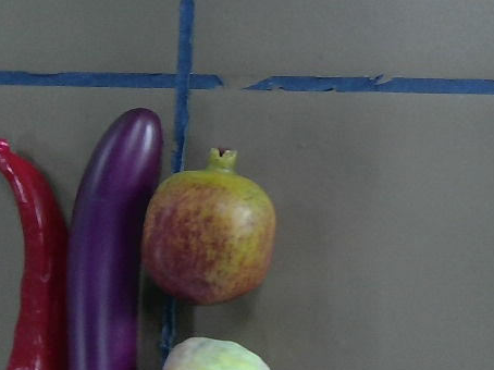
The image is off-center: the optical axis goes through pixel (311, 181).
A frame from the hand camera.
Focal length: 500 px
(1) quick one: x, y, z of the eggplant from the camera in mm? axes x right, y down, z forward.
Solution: (-112, -5, 298)
